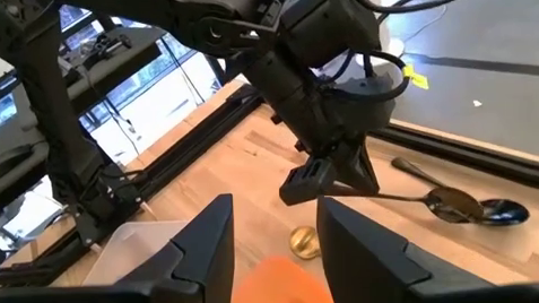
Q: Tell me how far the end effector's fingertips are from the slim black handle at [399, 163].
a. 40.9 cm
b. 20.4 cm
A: a.
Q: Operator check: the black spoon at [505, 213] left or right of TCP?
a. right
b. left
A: a.
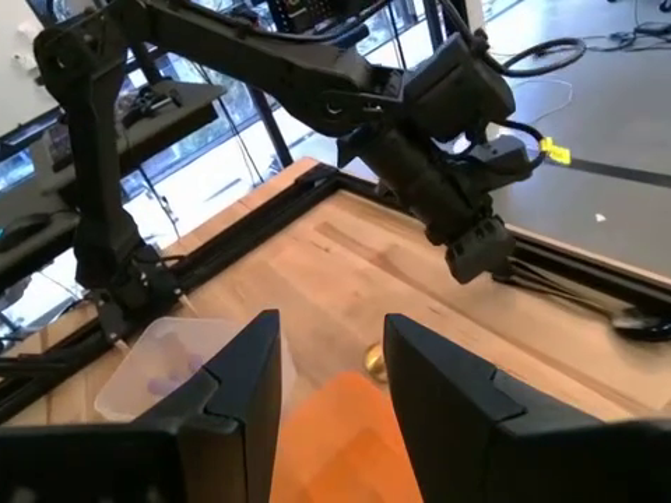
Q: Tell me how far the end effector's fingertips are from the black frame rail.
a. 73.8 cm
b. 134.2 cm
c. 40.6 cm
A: c.
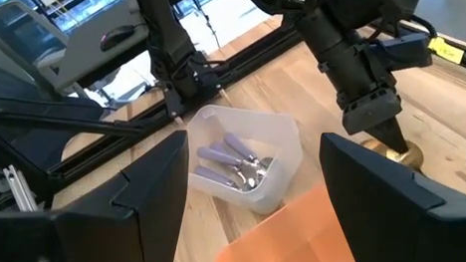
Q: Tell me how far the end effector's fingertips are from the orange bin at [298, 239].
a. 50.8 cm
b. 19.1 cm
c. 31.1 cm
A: c.
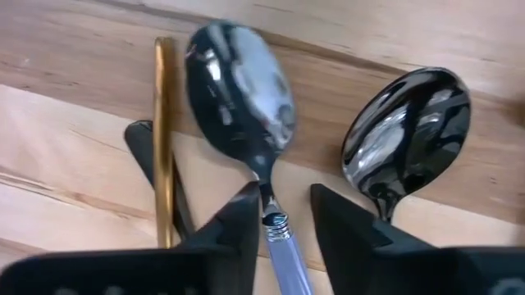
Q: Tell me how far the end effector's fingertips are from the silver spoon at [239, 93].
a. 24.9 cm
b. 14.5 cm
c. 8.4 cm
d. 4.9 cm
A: d.
